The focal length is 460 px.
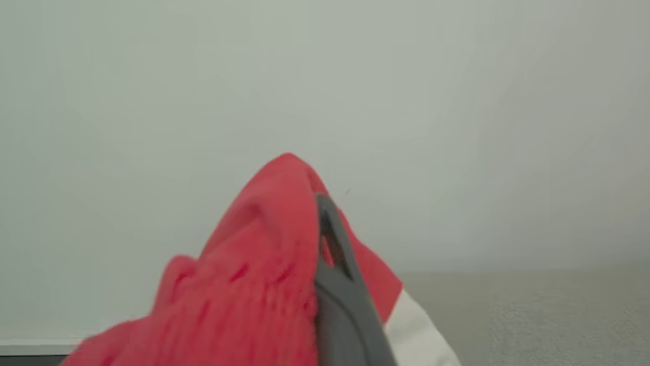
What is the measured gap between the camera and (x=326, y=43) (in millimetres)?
640

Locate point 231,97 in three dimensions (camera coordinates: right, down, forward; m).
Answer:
(-0.136, -0.123, 0.651)

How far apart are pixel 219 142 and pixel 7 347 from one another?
51.1cm

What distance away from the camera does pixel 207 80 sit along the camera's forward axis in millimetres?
639

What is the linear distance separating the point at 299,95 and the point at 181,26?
18.6cm

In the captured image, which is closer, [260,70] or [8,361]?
[260,70]

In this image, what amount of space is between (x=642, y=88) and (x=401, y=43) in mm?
393

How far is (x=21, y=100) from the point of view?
0.616 m

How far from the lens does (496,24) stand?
2.153ft

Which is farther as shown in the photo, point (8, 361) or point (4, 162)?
point (8, 361)

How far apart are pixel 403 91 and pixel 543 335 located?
384 mm

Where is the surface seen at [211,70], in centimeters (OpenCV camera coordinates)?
(-16.1, -15.8, 63.5)

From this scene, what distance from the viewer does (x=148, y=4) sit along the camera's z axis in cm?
59.6

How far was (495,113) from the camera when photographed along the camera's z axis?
0.703 meters

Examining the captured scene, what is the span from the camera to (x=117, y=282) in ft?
2.392

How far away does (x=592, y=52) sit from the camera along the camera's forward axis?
2.246 feet

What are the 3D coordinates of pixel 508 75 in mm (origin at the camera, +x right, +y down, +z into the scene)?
(270, -160, 683)

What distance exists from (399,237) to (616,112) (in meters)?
0.392

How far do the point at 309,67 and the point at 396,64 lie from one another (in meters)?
0.126

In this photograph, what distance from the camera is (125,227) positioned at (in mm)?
699

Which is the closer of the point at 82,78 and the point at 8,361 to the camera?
the point at 82,78
